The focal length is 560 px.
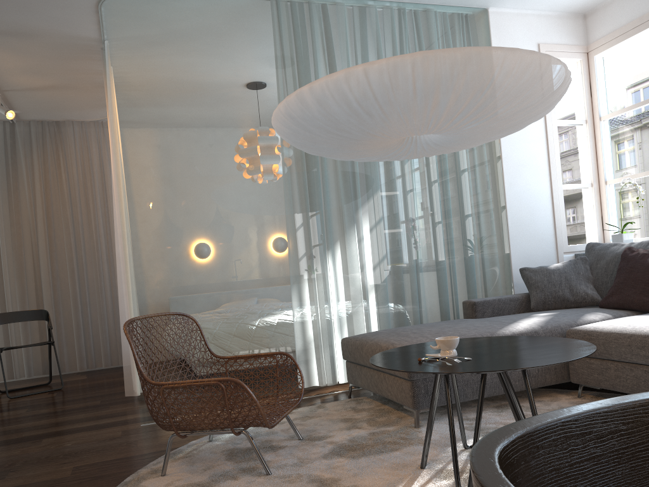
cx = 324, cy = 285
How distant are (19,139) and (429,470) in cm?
568

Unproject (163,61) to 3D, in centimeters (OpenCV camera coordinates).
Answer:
(-103, -144, 359)

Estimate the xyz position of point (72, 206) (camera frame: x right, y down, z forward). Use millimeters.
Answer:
(-2773, -872, 6169)

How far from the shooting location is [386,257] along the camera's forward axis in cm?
408

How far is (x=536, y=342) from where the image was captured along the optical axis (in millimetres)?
2288

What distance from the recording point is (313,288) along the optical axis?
12.8 feet

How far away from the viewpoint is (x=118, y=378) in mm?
5655

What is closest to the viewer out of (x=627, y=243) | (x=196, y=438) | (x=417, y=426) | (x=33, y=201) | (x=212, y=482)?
(x=212, y=482)

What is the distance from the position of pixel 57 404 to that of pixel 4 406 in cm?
53

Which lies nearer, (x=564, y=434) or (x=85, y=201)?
(x=564, y=434)

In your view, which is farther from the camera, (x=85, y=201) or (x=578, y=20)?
(x=85, y=201)

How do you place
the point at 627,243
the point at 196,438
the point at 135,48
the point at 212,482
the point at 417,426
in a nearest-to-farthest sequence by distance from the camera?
1. the point at 212,482
2. the point at 417,426
3. the point at 196,438
4. the point at 135,48
5. the point at 627,243

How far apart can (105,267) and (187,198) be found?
3035 millimetres

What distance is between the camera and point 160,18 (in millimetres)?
3590

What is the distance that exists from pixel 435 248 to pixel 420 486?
2417 millimetres

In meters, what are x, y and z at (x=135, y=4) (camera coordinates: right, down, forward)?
(-1.19, -1.78, 3.54)

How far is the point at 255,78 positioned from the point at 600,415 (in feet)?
12.0

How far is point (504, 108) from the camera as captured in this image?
2.47 m

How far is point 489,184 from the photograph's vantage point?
4.37 metres

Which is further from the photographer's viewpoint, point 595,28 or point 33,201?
point 33,201

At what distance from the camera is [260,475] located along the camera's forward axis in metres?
2.37

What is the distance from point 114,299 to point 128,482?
13.5ft

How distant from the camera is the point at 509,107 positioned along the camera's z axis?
2466 millimetres
